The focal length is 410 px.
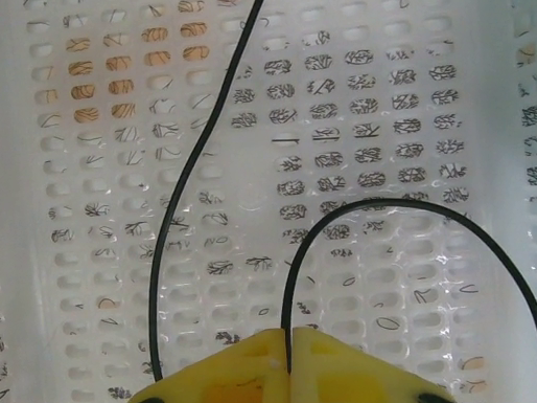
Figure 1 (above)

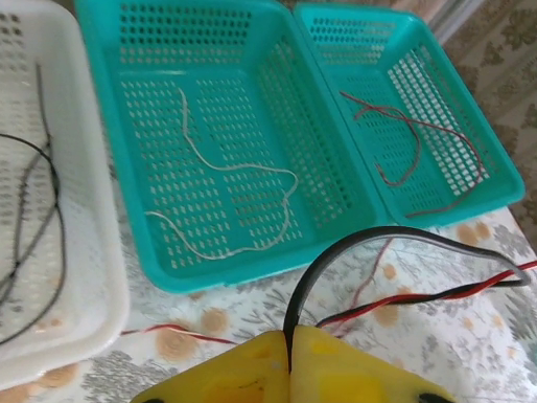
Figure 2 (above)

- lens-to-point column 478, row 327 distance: 56 centimeters.
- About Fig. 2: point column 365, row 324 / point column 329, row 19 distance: 43 centimeters.
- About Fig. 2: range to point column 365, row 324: 49 centimeters.
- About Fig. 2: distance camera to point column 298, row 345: 8 centimeters.
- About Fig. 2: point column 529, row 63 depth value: 68 centimeters.
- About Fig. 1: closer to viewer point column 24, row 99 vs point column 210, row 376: Point column 210, row 376.
